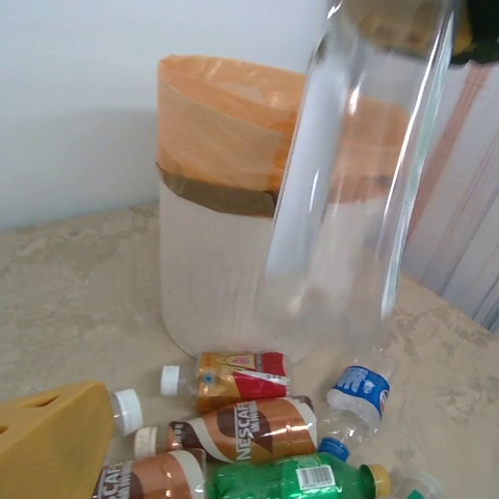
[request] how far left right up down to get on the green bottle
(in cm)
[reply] Just 0.5 centimeters right and 24.8 centimeters down.
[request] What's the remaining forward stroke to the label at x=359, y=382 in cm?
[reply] About 27.5 centimeters, forward only.
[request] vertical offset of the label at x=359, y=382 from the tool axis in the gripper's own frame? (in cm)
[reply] Go 26.6 centimeters down.
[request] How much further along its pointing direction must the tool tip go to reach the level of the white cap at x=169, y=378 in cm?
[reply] Around 23.5 centimeters forward.
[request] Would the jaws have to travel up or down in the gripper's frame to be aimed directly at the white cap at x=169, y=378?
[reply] The gripper should go down.
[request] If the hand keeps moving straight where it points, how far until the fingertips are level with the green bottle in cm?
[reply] About 15.0 centimeters, forward only.
